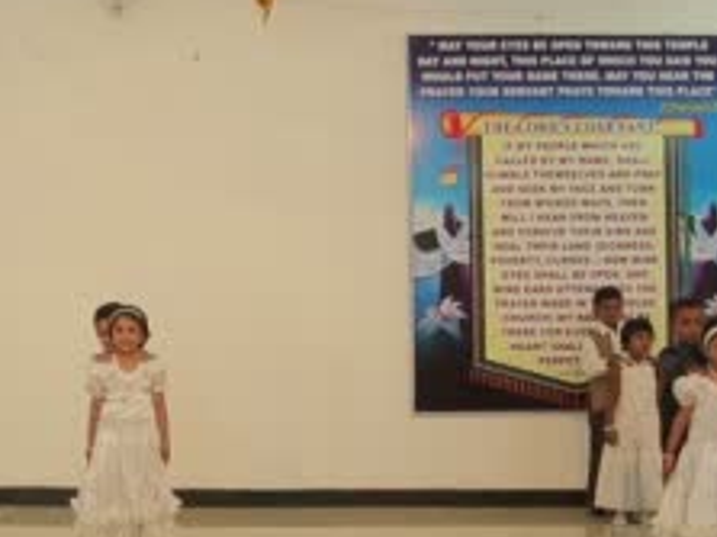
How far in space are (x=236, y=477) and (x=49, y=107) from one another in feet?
9.16

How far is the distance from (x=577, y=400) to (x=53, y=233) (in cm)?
366

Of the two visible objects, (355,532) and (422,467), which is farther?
(422,467)

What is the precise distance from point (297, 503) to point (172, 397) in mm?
1097

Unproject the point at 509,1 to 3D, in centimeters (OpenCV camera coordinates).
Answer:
(97, -178, 834)

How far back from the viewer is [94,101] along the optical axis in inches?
308

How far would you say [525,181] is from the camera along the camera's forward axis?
8193 mm

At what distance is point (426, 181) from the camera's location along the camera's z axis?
8.09 m

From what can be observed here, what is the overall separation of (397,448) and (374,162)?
1920mm

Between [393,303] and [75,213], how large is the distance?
7.28 ft

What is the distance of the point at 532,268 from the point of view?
26.7 feet

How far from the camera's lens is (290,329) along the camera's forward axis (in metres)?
7.91

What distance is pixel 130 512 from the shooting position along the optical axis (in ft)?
18.5

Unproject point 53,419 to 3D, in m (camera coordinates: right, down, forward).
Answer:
(-2.03, 1.00, 7.59)

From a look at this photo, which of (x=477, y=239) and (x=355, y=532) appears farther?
(x=477, y=239)

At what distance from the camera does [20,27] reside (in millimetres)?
7795

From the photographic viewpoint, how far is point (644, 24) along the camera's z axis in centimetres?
850

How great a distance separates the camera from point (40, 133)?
7763 mm

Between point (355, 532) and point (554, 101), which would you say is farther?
point (554, 101)

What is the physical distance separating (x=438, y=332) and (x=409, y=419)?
61cm

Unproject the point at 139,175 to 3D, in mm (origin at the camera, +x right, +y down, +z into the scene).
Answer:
(-1471, -632, 7835)
